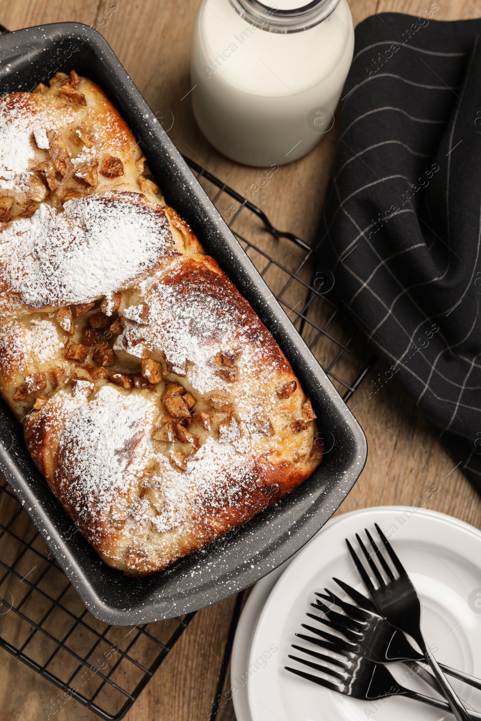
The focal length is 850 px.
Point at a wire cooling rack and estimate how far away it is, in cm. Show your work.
Pixel: (294, 283)
Endpoints: (184, 156), (363, 376)
Size in pixels = √((363 - 184)² + (376 - 156)²) = 284 px
Physical size ≈ 15.0 cm
Distance from the camera = focal length · physical size / size in pixels = 850 · 15.0 / 284 = 44.9 cm
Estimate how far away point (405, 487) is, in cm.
44.9
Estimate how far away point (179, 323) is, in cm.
36.1
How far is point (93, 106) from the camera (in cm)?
38.5
